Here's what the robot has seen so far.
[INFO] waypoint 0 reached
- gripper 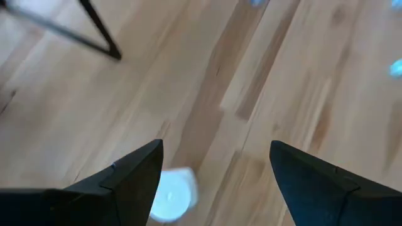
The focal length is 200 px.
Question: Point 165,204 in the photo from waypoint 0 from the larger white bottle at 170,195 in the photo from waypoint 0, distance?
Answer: ~8 mm.

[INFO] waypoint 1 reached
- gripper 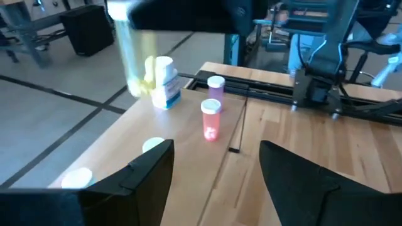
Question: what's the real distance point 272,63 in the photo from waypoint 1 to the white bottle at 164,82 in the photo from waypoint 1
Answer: ~2281 mm.

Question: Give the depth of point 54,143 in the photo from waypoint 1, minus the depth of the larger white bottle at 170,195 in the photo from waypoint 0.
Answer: 1448 mm.

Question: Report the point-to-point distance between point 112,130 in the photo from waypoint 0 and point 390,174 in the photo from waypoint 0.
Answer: ~378 mm.

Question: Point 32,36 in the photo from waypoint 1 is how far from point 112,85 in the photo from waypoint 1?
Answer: ~1392 mm.

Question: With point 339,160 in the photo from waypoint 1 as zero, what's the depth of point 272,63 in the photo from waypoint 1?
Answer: ~1926 mm.

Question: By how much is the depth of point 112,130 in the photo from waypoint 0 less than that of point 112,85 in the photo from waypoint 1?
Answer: 1967 mm.

